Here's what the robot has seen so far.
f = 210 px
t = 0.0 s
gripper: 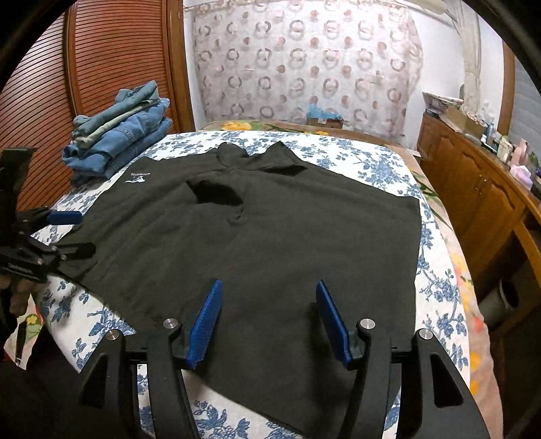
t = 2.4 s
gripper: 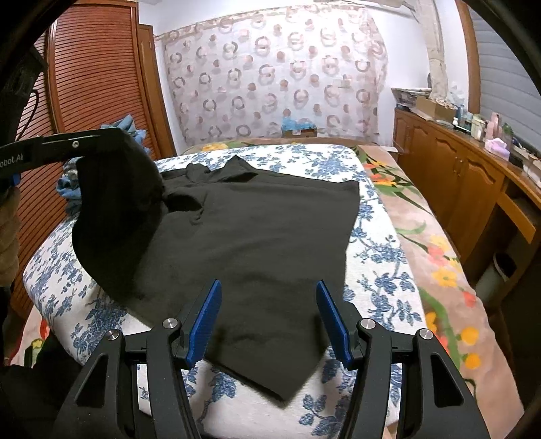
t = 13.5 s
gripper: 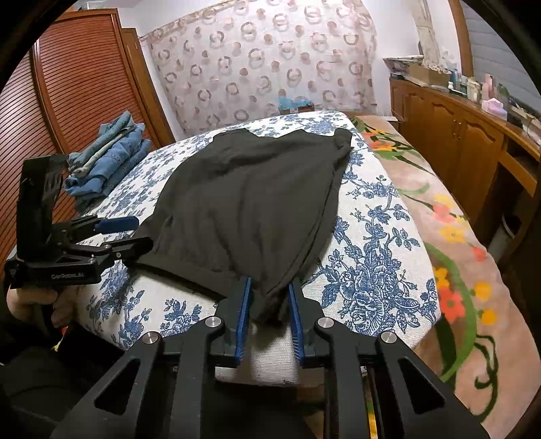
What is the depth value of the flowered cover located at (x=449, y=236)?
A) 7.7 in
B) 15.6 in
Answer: B) 15.6 in
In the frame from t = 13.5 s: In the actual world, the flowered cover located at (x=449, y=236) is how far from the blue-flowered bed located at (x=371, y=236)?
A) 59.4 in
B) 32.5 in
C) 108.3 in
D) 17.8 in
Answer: D) 17.8 in
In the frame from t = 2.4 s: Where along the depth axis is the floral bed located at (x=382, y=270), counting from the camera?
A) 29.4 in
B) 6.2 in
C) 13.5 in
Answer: B) 6.2 in
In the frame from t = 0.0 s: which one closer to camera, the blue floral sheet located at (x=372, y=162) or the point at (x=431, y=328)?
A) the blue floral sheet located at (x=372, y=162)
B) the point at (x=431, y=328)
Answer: B) the point at (x=431, y=328)
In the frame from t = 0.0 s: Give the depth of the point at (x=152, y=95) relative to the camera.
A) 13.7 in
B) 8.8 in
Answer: A) 13.7 in
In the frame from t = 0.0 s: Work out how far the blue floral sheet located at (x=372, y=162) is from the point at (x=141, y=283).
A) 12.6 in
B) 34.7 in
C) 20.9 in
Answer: A) 12.6 in
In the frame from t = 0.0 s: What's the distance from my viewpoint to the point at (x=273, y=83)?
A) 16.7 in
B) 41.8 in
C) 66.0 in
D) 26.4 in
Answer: C) 66.0 in
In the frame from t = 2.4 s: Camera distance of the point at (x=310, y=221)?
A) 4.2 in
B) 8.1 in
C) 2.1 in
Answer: B) 8.1 in
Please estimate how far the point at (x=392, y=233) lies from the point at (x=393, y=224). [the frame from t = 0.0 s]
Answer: 0.5 in.
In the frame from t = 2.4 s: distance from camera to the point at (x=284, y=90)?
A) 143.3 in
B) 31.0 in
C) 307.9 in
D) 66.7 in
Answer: D) 66.7 in
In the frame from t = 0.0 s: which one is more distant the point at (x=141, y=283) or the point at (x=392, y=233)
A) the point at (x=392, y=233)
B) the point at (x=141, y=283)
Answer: A) the point at (x=392, y=233)
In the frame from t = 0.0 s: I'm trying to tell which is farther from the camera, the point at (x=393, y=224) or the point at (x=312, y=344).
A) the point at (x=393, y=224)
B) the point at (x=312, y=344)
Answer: A) the point at (x=393, y=224)
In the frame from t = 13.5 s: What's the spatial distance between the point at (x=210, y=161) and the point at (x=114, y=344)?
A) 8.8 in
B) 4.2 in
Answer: A) 8.8 in
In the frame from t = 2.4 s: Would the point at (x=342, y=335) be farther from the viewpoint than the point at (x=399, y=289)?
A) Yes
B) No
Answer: B) No
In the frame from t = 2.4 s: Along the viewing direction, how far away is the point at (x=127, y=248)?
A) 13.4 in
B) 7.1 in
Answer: B) 7.1 in
